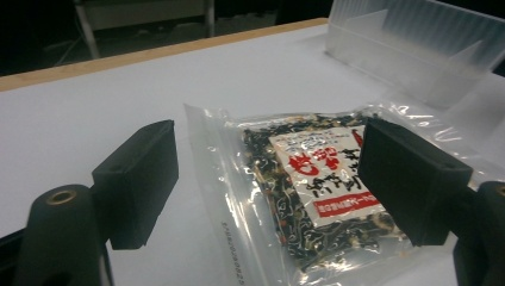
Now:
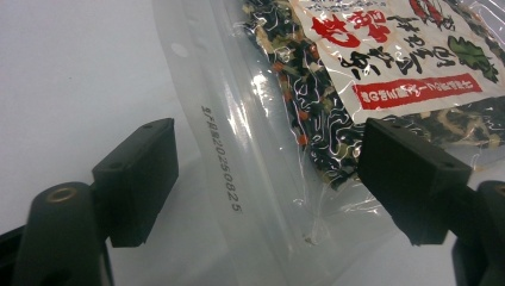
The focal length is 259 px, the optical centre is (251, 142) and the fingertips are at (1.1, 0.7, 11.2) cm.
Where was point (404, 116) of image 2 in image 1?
[349, 219]
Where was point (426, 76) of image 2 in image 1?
[363, 191]
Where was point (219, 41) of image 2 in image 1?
[230, 175]
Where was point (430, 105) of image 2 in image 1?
[366, 211]
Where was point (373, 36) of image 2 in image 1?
[328, 165]
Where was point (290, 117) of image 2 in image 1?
[274, 225]
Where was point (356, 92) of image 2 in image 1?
[316, 206]
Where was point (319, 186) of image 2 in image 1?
[294, 270]
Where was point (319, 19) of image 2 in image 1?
[293, 157]
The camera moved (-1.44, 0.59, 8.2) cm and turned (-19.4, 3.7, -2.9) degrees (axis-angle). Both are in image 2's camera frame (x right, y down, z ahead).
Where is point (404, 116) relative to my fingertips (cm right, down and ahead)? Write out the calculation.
Match in image 1: (349, 219)
Lens distortion: small
Without the rotation = (349, 219) rotated by (19.4, -3.7, 2.9) degrees = (325, 133)
Disparity in x = 325 − 404 = -79 px
Pixels from centre = 325 − 251 = 74 px
Depth = (focal length × move right − pixels from centre × move ahead) / disparity = (259 × (-1.44) − 74 × 8.2) / (-79) = (-372.96 − 606.8) / (-79) = -979.76 / (-79) = 12.4 cm
Right of the camera = (x − centre x) × depth / focal length = (404 − 251) × 12.4 / 259 = 7.3 cm
Down from the camera = (y − centre y) × depth / focal length = (116 − 142) × 12.4 / 259 = -1.2 cm
From the fingertips = (right, down, depth) − fingertips = (7.3, -1.2, 12.4) − (1.1, 0.7, 11.2) = (6.2, -1.9, 1.2) cm
Is that point where the fingertips would close? no
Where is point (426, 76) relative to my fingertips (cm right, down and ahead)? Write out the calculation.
Match in image 1: (363, 191)
Lens distortion: small
Without the rotation = (363, 191) rotated by (19.4, -3.7, 2.9) degrees = (342, 107)
Disparity in x = 342 − 426 = -84 px
Pixels from centre = 342 − 251 = 91 px
Depth = (focal length × move right − pixels from centre × move ahead) / disparity = (259 × (-1.44) − 91 × 8.2) / (-84) = (-372.96 − 746.2) / (-84) = -1119.16 / (-84) = 13.3 cm
Right of the camera = (x − centre x) × depth / focal length = (426 − 251) × 13.3 / 259 = 9.0 cm
Down from the camera = (y − centre y) × depth / focal length = (76 − 142) × 13.3 / 259 = -3.4 cm
From the fingertips = (right, down, depth) − fingertips = (9.0, -3.4, 13.3) − (1.1, 0.7, 11.2) = (7.9, -4.1, 2.1) cm
Is that point where the fingertips would close? no
